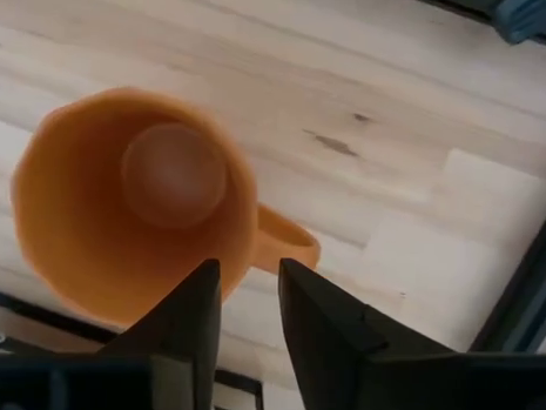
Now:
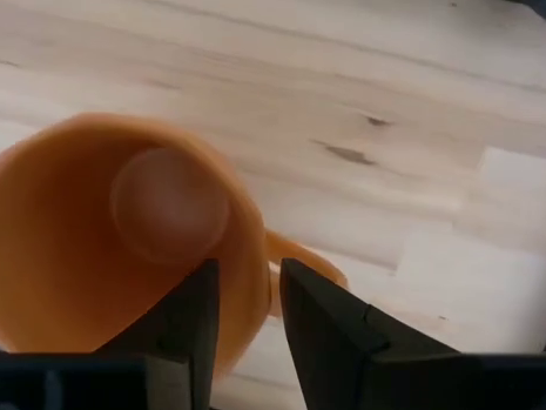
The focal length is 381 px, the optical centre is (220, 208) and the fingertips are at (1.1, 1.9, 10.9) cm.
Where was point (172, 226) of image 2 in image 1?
[175, 193]
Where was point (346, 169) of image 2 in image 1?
[331, 157]
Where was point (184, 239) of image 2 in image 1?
[185, 205]
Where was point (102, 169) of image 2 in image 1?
[121, 138]
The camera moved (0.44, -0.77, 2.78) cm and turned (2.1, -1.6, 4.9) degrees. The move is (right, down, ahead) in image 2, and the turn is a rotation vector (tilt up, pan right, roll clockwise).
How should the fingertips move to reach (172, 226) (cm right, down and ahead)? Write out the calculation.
In image 1: (175, 193)
Lens distortion: small
Corrected for the turn = (175, 193) rotated by (-2.1, 1.6, -4.9) degrees = (185, 210)
Disparity in y = 210 - 226 = -16 px
Pixels from centre = 210 - 208 = 2 px
Depth = (focal length × move down - pixels from centre × move ahead) / disparity = (381 × (-0.77) - 2 × 2.78) / (-16) = (-293.37 - 5.56) / (-16) = -298.93 / (-16) = 18.7 cm
Right of the camera = (x - centre x) × depth / focal length = (172 - 220) × 18.7 / 381 = -2.4 cm
Down from the camera = (y - centre y) × depth / focal length = (226 - 208) × 18.7 / 381 = 0.9 cm
Offset = (right, down, depth) - fingertips = (-2.4, 0.9, 18.7) - (1.1, 1.9, 10.9) = (-3.5, -1.0, 7.8) cm
Between the fingers? no
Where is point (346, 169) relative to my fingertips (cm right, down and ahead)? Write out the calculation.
In image 1: (331, 157)
Lens distortion: small
Corrected for the turn = (331, 157) rotated by (-2.1, 1.6, -4.9) degrees = (338, 161)
Disparity in x = 338 - 346 = -8 px, too small to triangulate
Depth by eye ≈ 19.4 cm
Right of the camera = (x - centre x) × depth / focal length = (346 - 220) × 19.4 / 381 = 6.4 cm
Down from the camera = (y - centre y) × depth / focal length = (169 - 208) × 19.4 / 381 = -2.0 cm
Offset = (right, down, depth) - fingertips = (6.4, -2.0, 19.4) - (1.1, 1.9, 10.9) = (5.3, -3.9, 8.5) cm
Between the fingers? no
